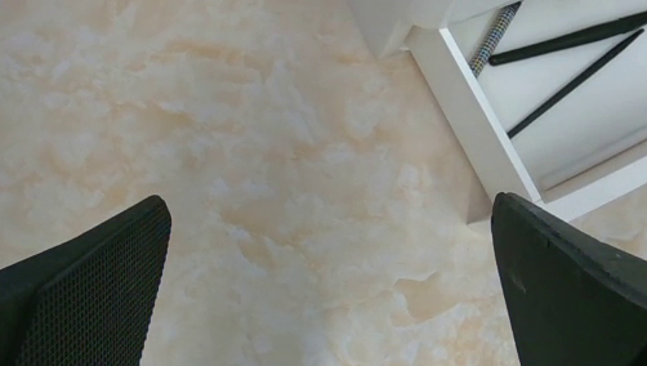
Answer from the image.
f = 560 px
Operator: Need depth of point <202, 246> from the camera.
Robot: approximately 36.3 centimeters
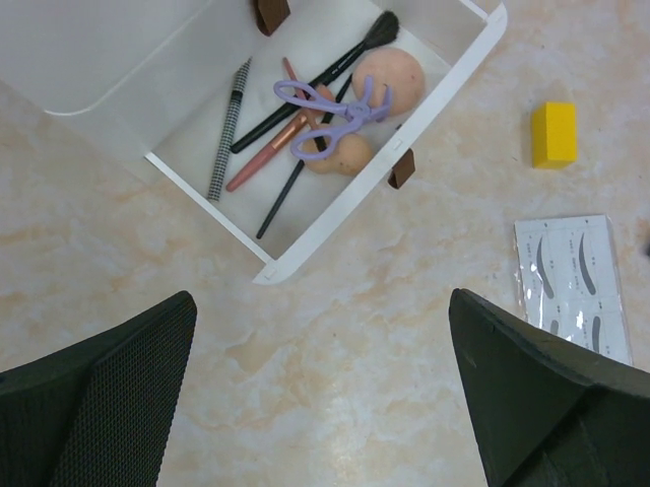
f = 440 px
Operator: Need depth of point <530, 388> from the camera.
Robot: approximately 9.1 centimeters
